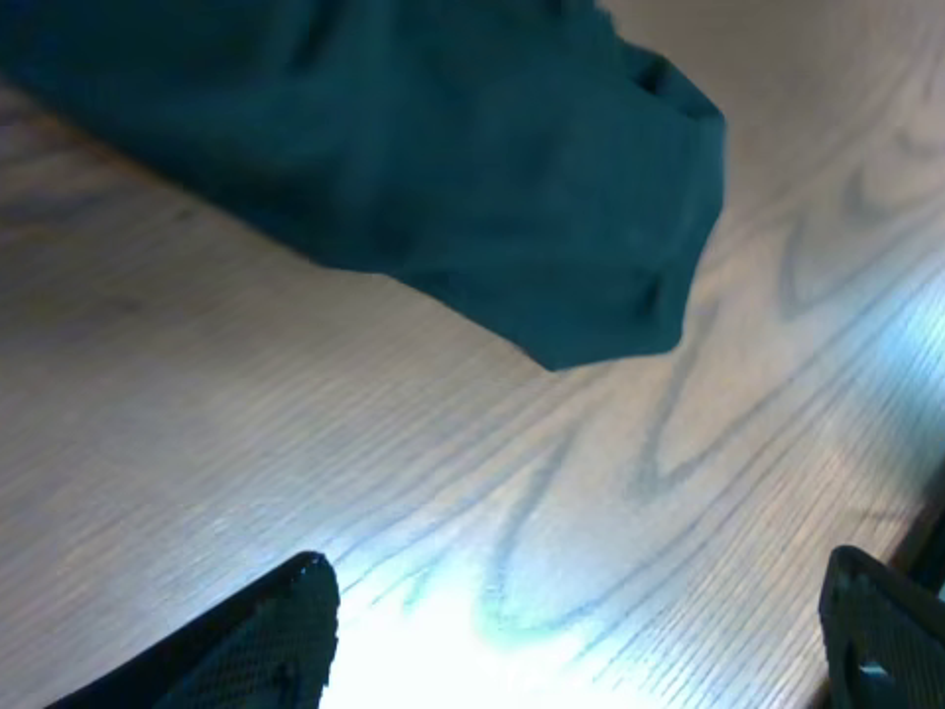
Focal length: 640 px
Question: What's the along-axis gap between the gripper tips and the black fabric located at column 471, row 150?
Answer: Moving straight along its axis, the tool tip reaches the level of the black fabric located at column 471, row 150 after 17.9 cm.

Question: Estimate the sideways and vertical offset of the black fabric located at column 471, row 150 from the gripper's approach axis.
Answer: To line the gripper up with the black fabric located at column 471, row 150 in its own frame, it should move 3.5 cm to the left and 3.5 cm up.

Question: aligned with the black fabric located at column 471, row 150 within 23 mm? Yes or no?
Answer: no

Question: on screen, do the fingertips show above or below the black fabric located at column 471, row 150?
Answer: In the image, the fingertips are below the black fabric located at column 471, row 150.

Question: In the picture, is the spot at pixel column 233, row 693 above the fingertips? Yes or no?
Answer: No.

